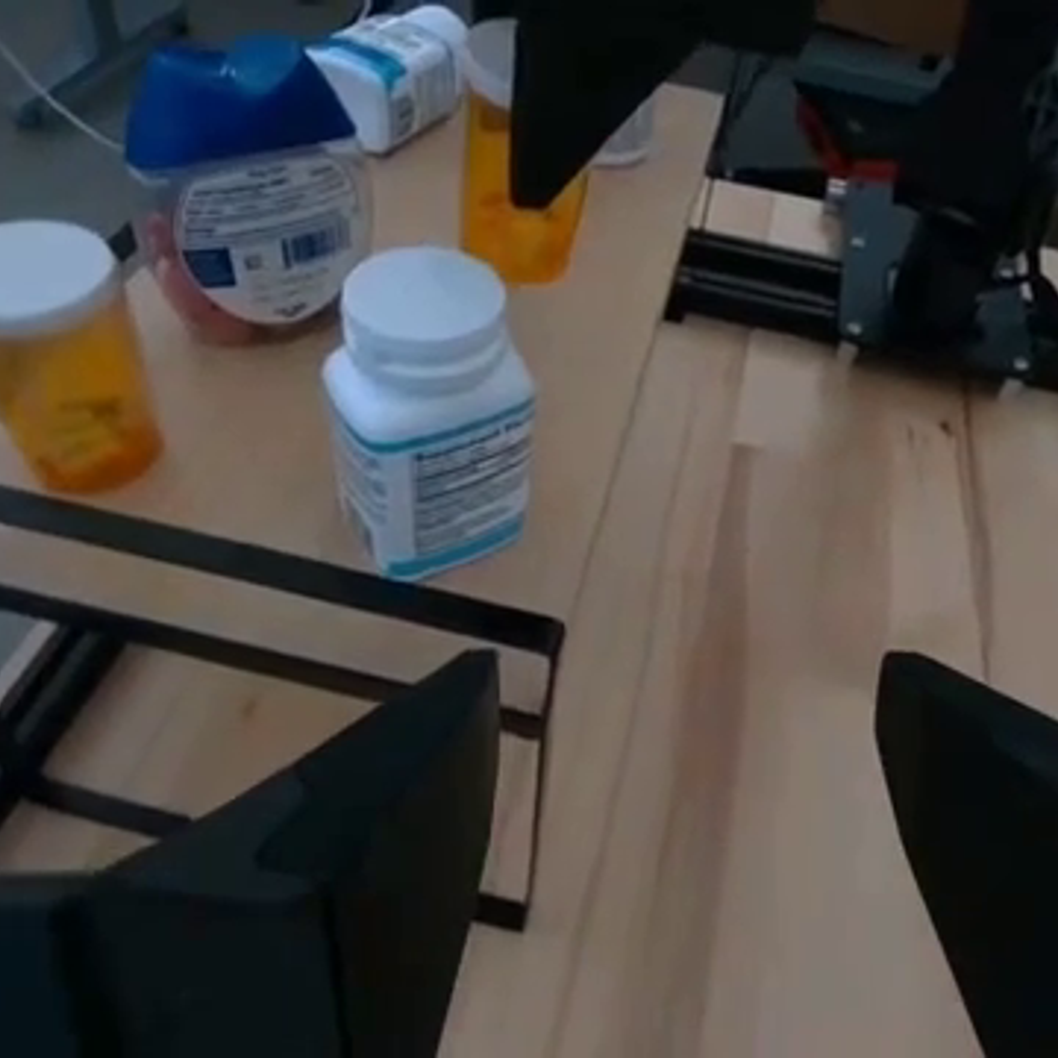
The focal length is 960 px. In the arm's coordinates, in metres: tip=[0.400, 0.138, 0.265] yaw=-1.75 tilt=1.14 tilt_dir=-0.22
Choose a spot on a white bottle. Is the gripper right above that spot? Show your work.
White bottle: at (424, 371)
Where the gripper would land: below the picture
Offset right in the picture ≈ -0.053 m
Offset up in the picture ≈ 0.123 m
Picture right, in the arm's axes = (cos(yaw), sin(yaw)) = (cos(-1.75), sin(-1.75)) = (-0.178, -0.984)
Picture up, in the arm's axes = (-sin(yaw), cos(yaw)) = (0.984, -0.178)
Move = offset right × picture right + offset up × picture up = -0.053 × (-0.178, -0.984) + 0.123 × (0.984, -0.178) = (0.130, 0.030) m
Goal = tip + move = (0.400, 0.138) + (0.130, 0.030) = (0.530, 0.168) m
Length of the move = √(0.130² + 0.030²) = 0.133 m
Lined up (within 0.02 m)? 0.133 ≥ 0.02, so no
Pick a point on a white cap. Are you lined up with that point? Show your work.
White cap: at (19, 277)
Where the gripper would land: below the picture
Offset right in the picture ≈ -0.160 m
Offset up in the picture ≈ 0.155 m
Picture right, in the arm's axes = (cos(yaw), sin(yaw)) = (cos(-1.75), sin(-1.75)) = (-0.178, -0.984)
Picture up, in the arm's axes = (-sin(yaw), cos(yaw)) = (0.984, -0.178)
Move = offset right × picture right + offset up × picture up = -0.160 × (-0.178, -0.984) + 0.155 × (0.984, -0.178) = (0.181, 0.130) m
Goal = tip + move = (0.400, 0.138) + (0.181, 0.130) = (0.581, 0.268) m
Length of the move = √(0.181² + 0.130²) = 0.223 m
Lined up (within 0.02 m)? 0.223 ≥ 0.02, so no
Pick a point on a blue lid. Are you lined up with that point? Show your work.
Blue lid: at (242, 101)
Where the gripper would land: below the picture
Offset right in the picture ≈ -0.121 m
Offset up in the picture ≈ 0.229 m
Picture right, in the arm's axes = (cos(yaw), sin(yaw)) = (cos(-1.75), sin(-1.75)) = (-0.178, -0.984)
Picture up, in the arm's axes = (-sin(yaw), cos(yaw)) = (0.984, -0.178)
Move = offset right × picture right + offset up × picture up = -0.121 × (-0.178, -0.984) + 0.229 × (0.984, -0.178) = (0.247, 0.078) m
Goal = tip + move = (0.400, 0.138) + (0.247, 0.078) = (0.647, 0.216) m
Length of the move = √(0.247² + 0.078²) = 0.259 m
Lined up (within 0.02 m)? 0.259 ≥ 0.02, so no
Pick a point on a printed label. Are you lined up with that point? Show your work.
Printed label: at (268, 218)
Where the gripper would land: below the picture
Offset right in the picture ≈ -0.118 m
Offset up in the picture ≈ 0.226 m
Picture right, in the arm's axes = (cos(yaw), sin(yaw)) = (cos(-1.75), sin(-1.75)) = (-0.178, -0.984)
Picture up, in the arm's axes = (-sin(yaw), cos(yaw)) = (0.984, -0.178)
Move = offset right × picture right + offset up × picture up = -0.118 × (-0.178, -0.984) + 0.226 × (0.984, -0.178) = (0.243, 0.076) m
Goal = tip + move = (0.400, 0.138) + (0.243, 0.076) = (0.643, 0.214) m
Length of the move = √(0.243² + 0.076²) = 0.255 m
Lined up (within 0.02 m)? 0.255 ≥ 0.02, so no
